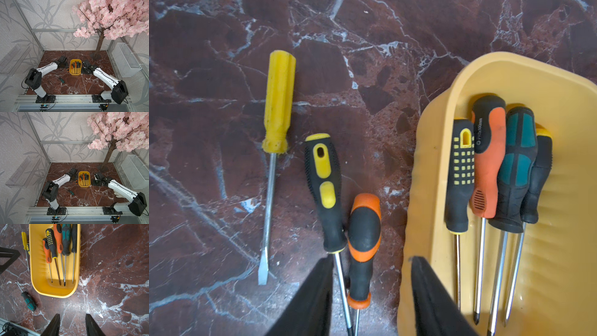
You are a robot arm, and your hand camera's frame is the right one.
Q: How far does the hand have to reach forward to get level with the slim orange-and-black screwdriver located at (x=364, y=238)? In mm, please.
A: 46 mm
